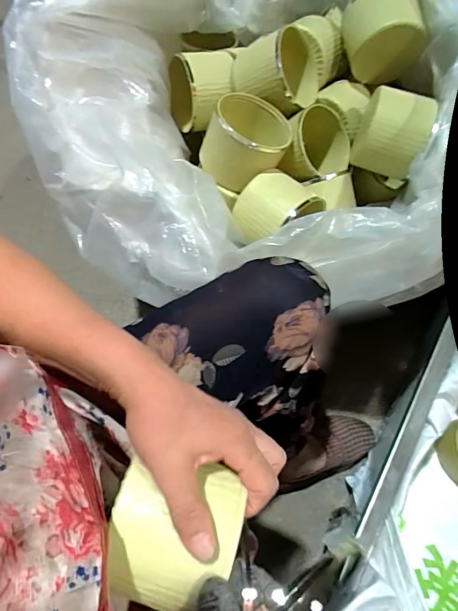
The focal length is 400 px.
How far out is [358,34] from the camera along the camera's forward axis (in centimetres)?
62.4

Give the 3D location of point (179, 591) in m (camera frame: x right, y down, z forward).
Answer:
(-0.030, 0.174, 0.246)

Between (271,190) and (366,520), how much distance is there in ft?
1.35

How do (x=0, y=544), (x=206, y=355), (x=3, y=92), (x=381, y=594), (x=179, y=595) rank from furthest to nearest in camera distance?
(x=3, y=92), (x=381, y=594), (x=206, y=355), (x=179, y=595), (x=0, y=544)

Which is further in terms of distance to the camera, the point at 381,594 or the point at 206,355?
the point at 381,594

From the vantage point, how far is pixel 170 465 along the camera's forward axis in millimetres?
240

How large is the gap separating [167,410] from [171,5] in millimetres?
576

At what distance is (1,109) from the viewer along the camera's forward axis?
115.2 cm

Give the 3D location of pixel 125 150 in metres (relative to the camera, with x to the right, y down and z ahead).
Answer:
(-0.114, -0.170, 0.444)

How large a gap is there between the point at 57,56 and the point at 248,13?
16.18 inches

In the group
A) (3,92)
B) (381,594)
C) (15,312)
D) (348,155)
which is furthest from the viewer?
(3,92)

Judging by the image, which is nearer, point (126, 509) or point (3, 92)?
point (126, 509)

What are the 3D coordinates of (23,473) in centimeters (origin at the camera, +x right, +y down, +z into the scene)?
(-9.8, 8.0, 19.3)

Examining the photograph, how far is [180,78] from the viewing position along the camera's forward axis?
2.063 ft

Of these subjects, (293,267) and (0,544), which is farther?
(293,267)

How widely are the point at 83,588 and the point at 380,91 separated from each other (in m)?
0.60

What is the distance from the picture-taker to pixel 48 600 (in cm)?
17.0

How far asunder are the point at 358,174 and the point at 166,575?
570mm

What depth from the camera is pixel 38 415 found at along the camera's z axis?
0.23 m

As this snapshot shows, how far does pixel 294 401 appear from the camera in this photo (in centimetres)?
44.9

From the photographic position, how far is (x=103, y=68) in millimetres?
489

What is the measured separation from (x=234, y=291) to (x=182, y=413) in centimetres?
14.6

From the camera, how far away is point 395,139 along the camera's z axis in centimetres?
51.1
